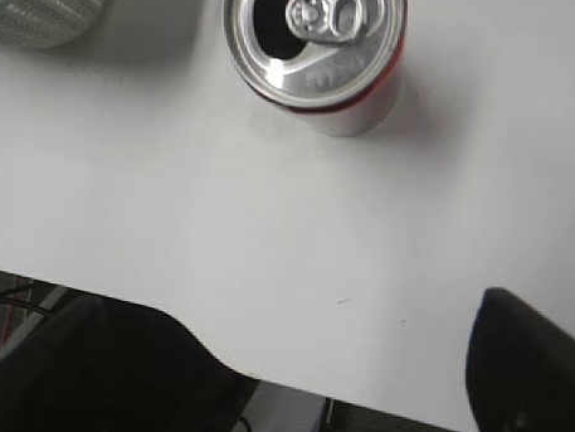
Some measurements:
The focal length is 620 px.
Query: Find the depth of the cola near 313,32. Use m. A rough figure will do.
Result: 0.18 metres.
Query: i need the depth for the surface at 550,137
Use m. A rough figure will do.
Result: 0.30 metres.
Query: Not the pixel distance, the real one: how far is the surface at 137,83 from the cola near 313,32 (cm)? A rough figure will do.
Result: 18 centimetres.
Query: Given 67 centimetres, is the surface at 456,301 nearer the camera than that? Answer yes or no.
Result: Yes.
